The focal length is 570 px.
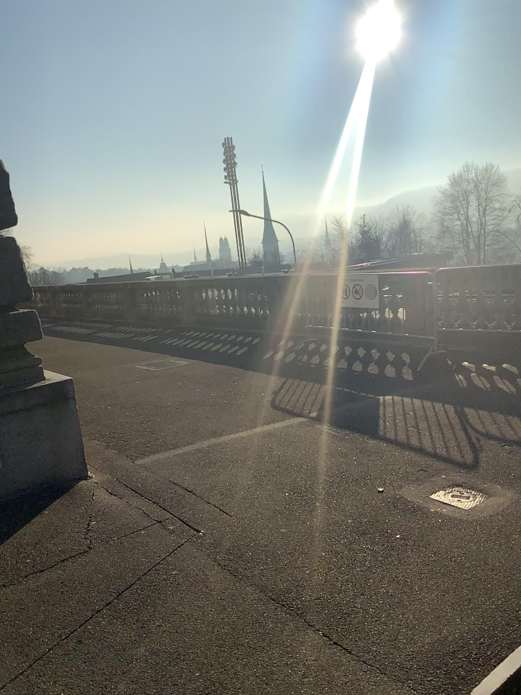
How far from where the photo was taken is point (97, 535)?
3.17m

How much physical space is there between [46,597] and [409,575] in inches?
64.9

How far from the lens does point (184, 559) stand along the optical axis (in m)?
2.87

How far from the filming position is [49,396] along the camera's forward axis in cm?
390

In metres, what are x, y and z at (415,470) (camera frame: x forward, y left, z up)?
(3.77, -1.02, -0.85)

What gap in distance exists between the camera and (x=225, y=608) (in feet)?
8.01

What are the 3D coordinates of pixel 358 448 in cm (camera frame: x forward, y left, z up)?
(434, -75, -82)

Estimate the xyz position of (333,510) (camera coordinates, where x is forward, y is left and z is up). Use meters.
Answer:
(3.27, -0.42, -0.97)

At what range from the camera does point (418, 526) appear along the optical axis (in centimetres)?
301

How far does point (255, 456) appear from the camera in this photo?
422cm

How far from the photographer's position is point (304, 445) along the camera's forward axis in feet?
14.5

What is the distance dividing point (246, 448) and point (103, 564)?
1.73 meters

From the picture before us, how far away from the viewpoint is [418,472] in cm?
371

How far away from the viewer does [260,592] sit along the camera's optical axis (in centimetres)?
254

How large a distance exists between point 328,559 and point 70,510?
5.37 ft

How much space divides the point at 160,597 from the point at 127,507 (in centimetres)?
100

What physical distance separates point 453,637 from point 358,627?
354 mm
